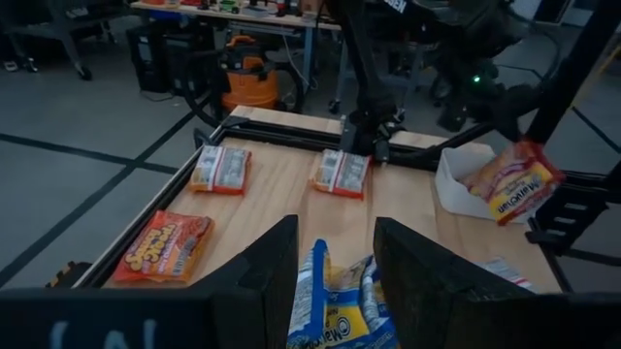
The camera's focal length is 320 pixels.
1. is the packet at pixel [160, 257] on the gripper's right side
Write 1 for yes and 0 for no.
0
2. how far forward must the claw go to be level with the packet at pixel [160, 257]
30.3 cm
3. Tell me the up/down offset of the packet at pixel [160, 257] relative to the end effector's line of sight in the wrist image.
Down by 21.7 cm
